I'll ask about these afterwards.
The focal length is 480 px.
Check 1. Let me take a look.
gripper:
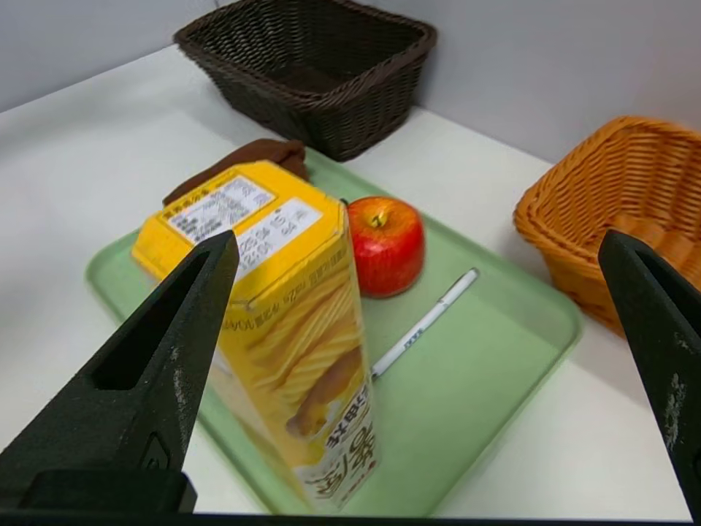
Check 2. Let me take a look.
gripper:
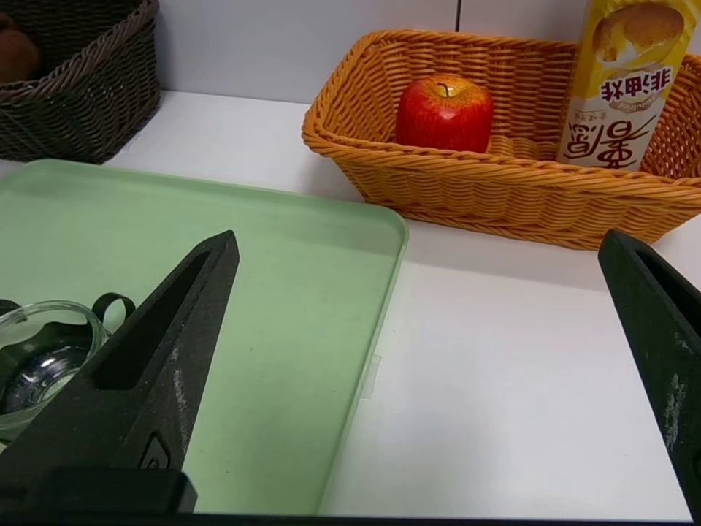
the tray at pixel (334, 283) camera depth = 36 centimeters.
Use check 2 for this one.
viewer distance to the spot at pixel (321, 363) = 31 centimeters.
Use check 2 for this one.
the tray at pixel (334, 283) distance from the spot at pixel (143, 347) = 27 centimeters.
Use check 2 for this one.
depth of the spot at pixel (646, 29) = 28 centimeters.
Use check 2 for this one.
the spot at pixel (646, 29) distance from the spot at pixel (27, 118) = 47 centimeters.
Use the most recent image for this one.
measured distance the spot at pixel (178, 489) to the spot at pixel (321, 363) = 25 centimeters.
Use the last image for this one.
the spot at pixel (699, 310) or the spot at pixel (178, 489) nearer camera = The spot at pixel (178, 489).
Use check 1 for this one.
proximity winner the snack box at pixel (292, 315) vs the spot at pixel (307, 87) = The snack box at pixel (292, 315).
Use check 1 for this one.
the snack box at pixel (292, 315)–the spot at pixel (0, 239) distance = 49 centimeters.
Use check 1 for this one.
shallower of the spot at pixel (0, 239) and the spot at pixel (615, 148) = The spot at pixel (615, 148).
